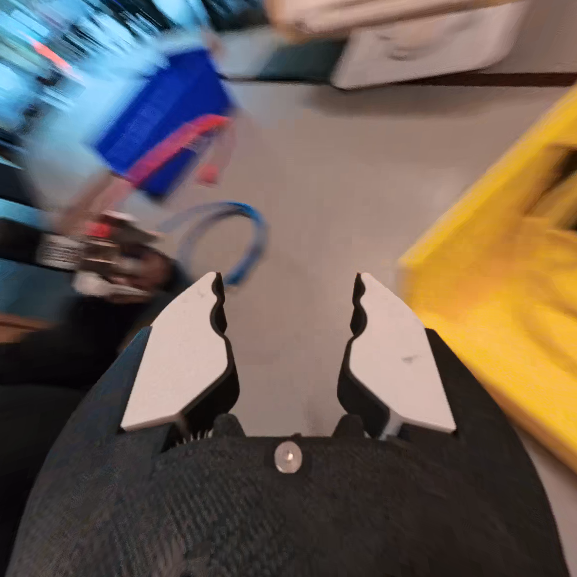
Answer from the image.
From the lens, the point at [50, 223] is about 70.2 centimetres away.
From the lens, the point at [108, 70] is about 111.2 centimetres away.
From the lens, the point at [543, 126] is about 14.9 centimetres away.
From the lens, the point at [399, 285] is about 25.0 centimetres away.
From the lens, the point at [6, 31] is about 343.1 centimetres away.
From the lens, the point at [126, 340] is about 40.2 centimetres away.
